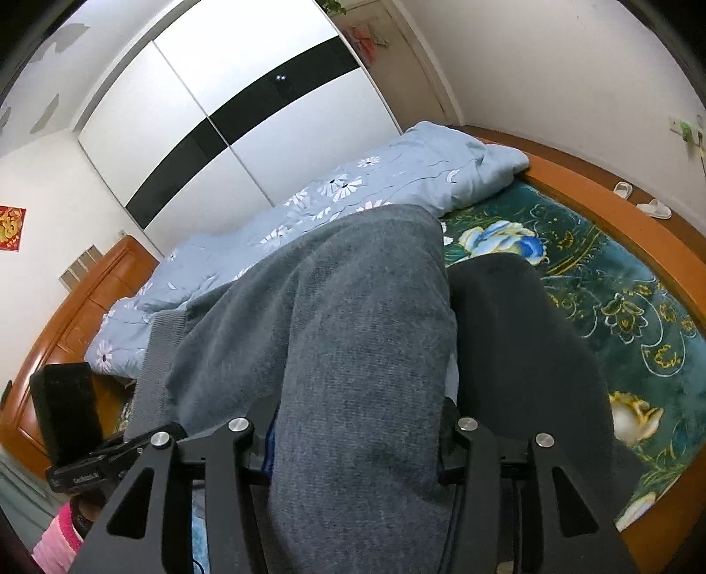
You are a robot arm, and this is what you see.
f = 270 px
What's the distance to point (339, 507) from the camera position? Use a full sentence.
The photo places point (339, 507) at a depth of 5.8 cm.
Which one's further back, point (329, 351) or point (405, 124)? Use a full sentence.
Of point (329, 351) and point (405, 124), the more distant from the viewpoint is point (405, 124).
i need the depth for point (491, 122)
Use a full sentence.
The z-distance from the camera to point (491, 122) is 203.9 cm.
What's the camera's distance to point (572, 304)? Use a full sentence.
In camera coordinates, point (572, 304) has a depth of 28.9 cm.
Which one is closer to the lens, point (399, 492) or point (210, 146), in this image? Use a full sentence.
Depth-wise, of point (399, 492) and point (210, 146), the nearer is point (399, 492).
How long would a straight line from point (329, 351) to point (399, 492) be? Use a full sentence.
The estimated distance from point (399, 492) to point (329, 351) is 4.8 cm.
